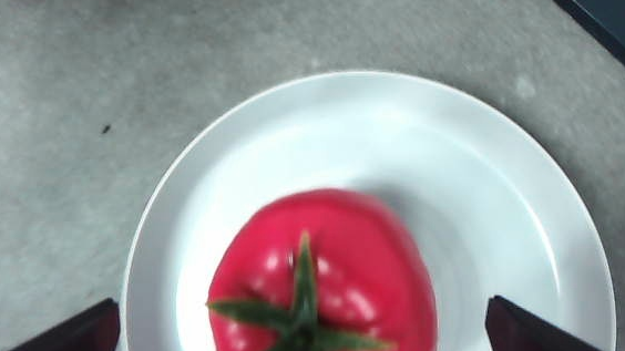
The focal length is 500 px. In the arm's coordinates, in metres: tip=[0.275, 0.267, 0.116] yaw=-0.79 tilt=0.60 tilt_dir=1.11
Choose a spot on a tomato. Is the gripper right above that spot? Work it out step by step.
Tomato: pixel (324, 317)
Where the gripper would land: (318, 310)
Error right in the picture ≈ 0.001 m
Error up in the picture ≈ -0.002 m
Picture right, in the arm's axes = (cos(yaw), sin(yaw)) = (cos(-0.79), sin(-0.79)) = (0.704, -0.710)
Picture up, in the arm's axes = (-sin(yaw), cos(yaw)) = (0.710, 0.704)
Move = error right × picture right + error up × picture up = 0.001 × (0.704, -0.710) + (-0.002) × (0.710, 0.704) = (-0.001, -0.002) m
Target = tip + move = (0.275, 0.267) + (-0.001, -0.002) = (0.274, 0.265) m
Distance to move = √((-0.001)² + (-0.002)²) = 0.002 m
Lined up (within 0.02 m)? 0.002 < 0.02, so yes
